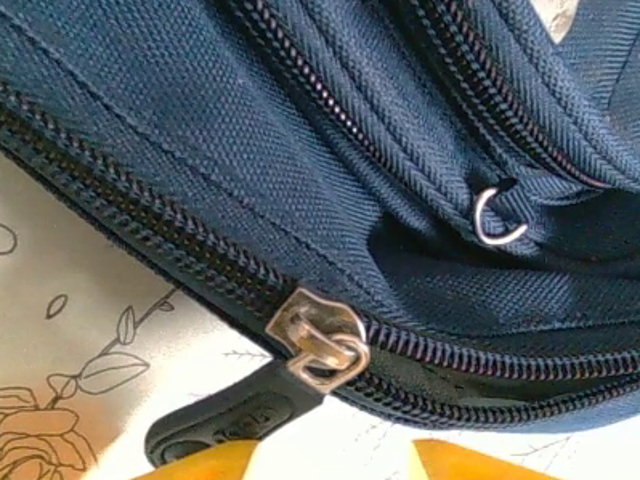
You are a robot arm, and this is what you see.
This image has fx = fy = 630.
the spot at pixel column 409, row 435 distance to camera - 151 mm
the spot at pixel column 214, row 353–the spot at pixel column 270, row 463 distance - 26 mm
true distance the spot at pixel column 409, row 435 to the spot at pixel column 40, row 154 - 111 mm
depth to the spot at pixel column 486, row 103 - 93 mm
the spot at pixel column 534, row 390 depth (from camera) - 102 mm
the spot at pixel column 270, row 463 camera range - 123 mm
